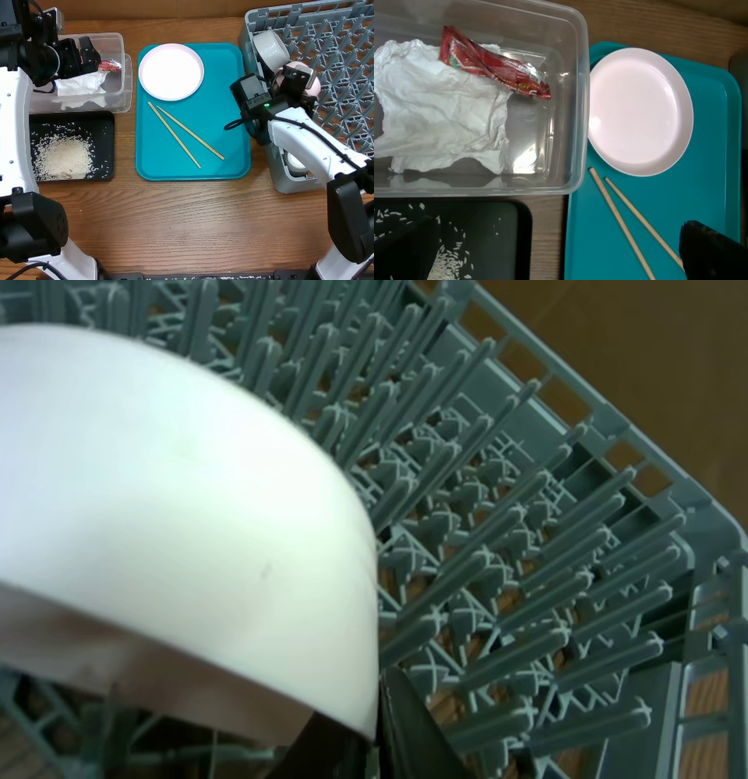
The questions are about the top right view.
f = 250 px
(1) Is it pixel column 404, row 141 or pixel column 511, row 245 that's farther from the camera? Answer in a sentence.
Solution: That's pixel column 511, row 245.
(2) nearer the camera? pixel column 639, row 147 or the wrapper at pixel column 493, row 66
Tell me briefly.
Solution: Closer: the wrapper at pixel column 493, row 66
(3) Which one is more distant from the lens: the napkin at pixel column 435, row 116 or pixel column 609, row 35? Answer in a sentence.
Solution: It's pixel column 609, row 35.
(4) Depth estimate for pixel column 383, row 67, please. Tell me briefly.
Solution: About 0.251 meters from the camera.
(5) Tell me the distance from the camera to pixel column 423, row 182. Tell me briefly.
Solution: 0.272 meters, roughly.
